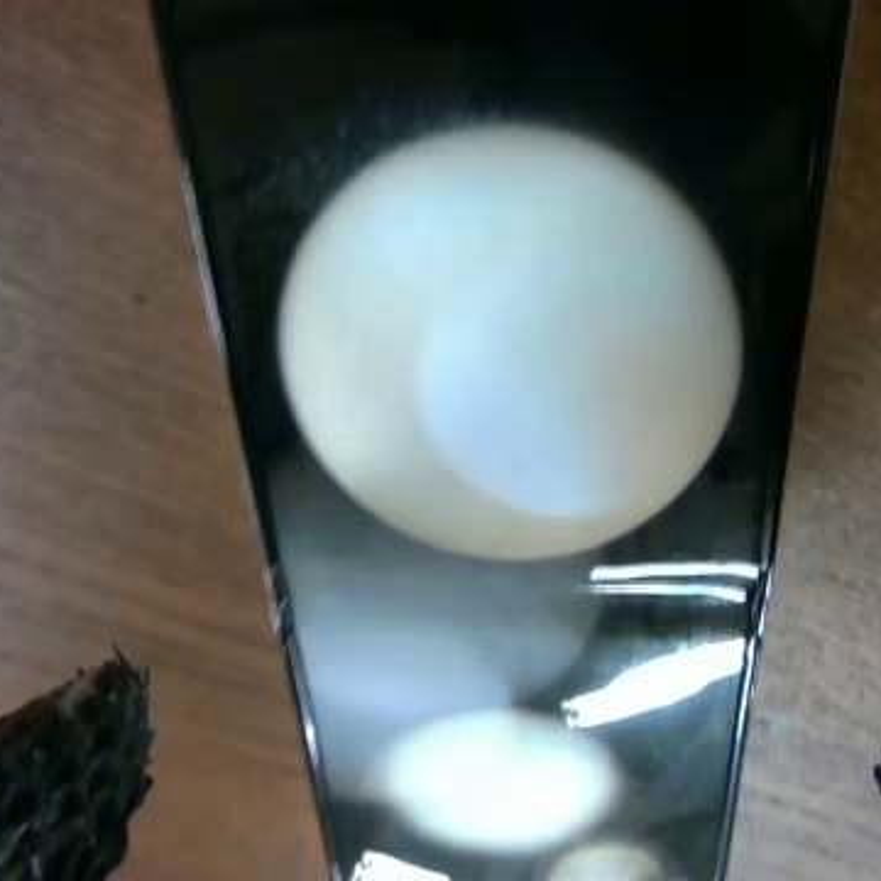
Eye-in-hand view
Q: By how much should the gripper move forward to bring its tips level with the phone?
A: Around 2.6 cm
